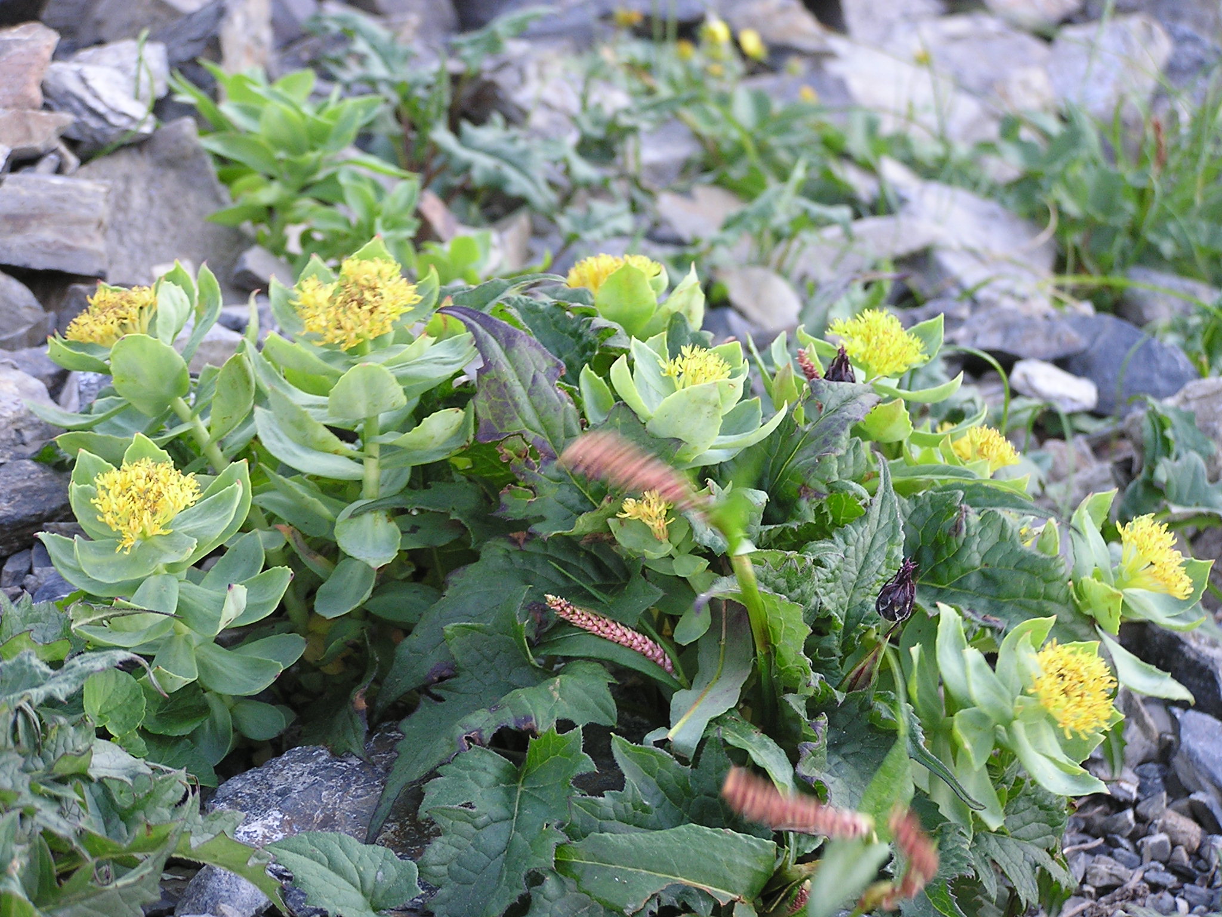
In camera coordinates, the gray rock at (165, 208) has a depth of 29 inches.
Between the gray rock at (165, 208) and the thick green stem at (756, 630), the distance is 17 inches.
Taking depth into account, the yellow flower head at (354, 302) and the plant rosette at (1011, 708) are 10 inches apart.
